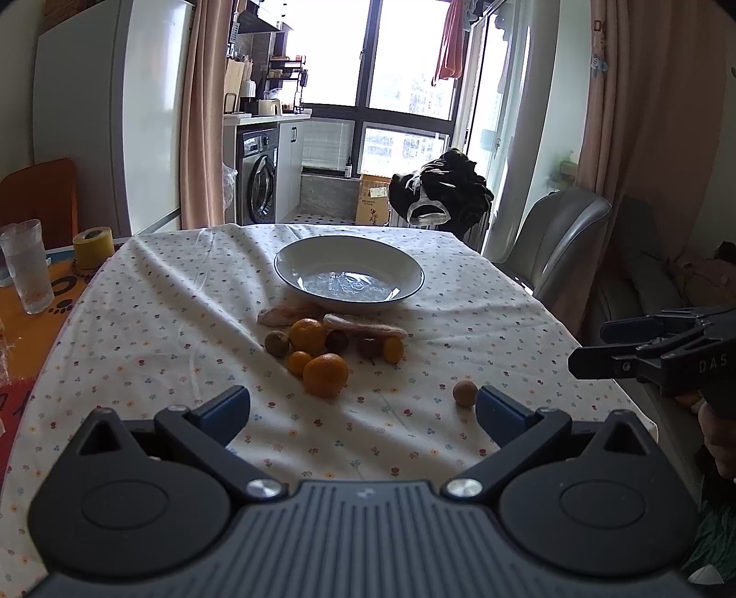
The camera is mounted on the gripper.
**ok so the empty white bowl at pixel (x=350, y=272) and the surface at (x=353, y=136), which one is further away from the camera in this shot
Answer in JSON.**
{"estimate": "surface at (x=353, y=136)"}

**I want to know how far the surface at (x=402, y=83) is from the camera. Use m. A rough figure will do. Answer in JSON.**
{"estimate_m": 2.4}

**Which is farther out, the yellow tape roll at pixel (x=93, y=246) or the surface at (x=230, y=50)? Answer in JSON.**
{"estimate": "surface at (x=230, y=50)"}

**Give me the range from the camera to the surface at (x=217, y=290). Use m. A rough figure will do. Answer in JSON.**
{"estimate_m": 0.4}

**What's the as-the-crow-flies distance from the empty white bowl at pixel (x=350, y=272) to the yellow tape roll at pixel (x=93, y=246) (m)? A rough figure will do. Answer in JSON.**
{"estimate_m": 0.5}

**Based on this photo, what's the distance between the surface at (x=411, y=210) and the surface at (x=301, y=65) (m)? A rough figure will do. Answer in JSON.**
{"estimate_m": 2.0}

